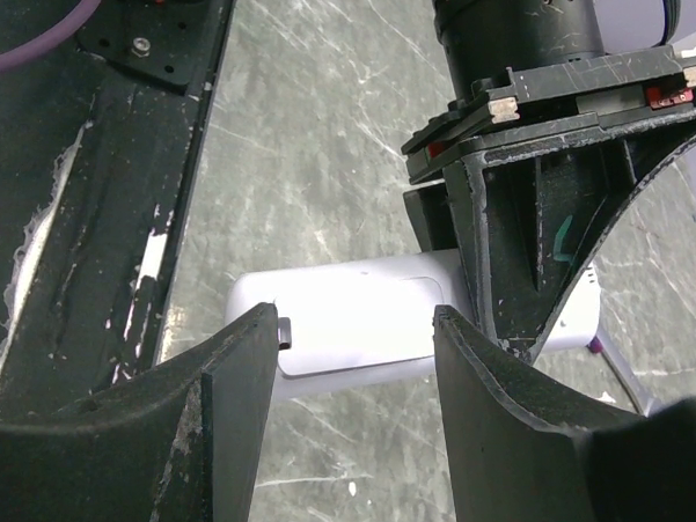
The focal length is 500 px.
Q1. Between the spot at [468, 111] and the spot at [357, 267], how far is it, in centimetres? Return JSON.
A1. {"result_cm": 6.4}

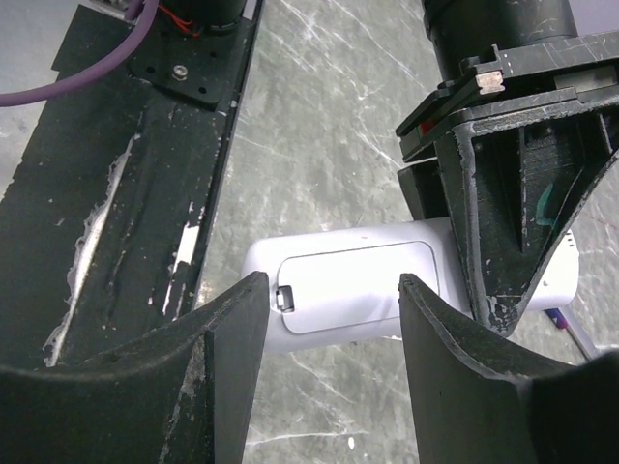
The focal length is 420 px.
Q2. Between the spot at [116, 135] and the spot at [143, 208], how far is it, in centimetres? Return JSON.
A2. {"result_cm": 5.7}

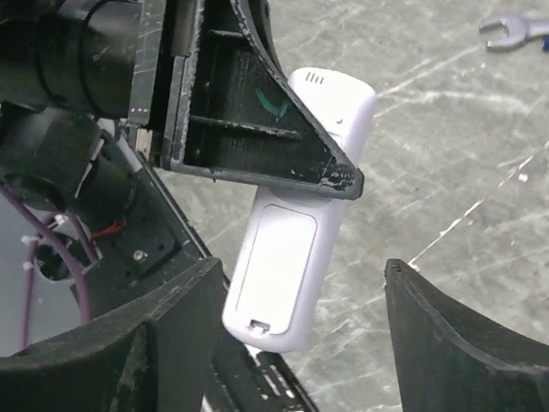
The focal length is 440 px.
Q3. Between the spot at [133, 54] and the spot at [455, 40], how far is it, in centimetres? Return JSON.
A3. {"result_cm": 35.8}

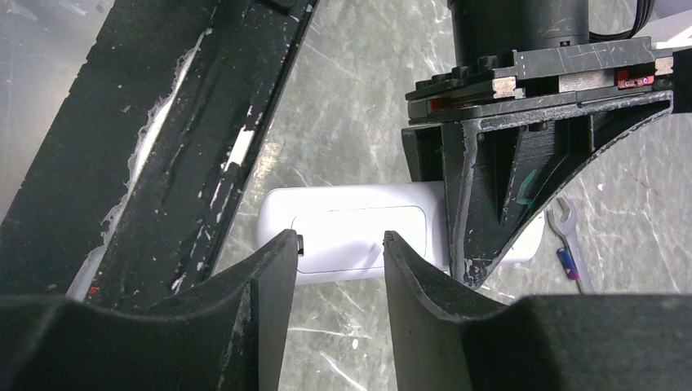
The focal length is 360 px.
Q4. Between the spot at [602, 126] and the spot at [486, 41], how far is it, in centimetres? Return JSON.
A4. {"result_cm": 6.3}

